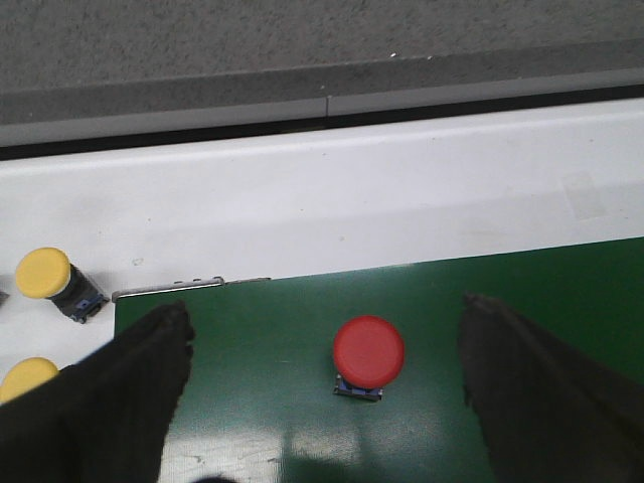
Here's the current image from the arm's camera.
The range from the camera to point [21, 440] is 6.1 cm.
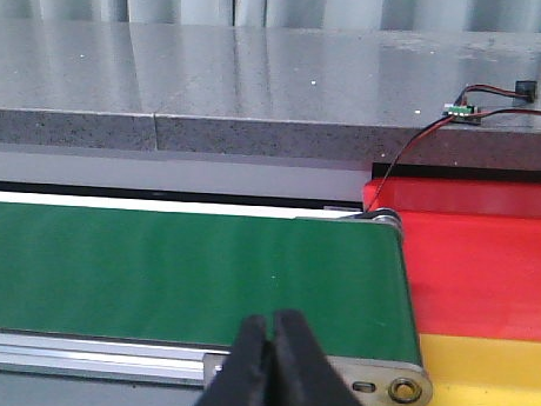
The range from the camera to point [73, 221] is 42.5 cm.
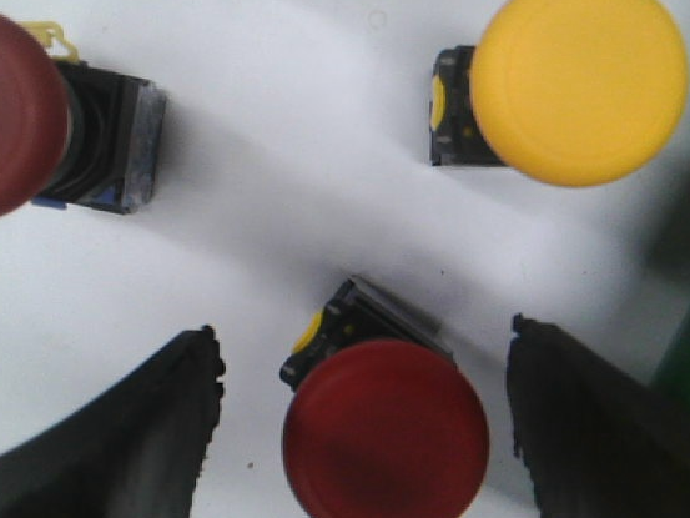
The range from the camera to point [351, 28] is 17.7 cm.
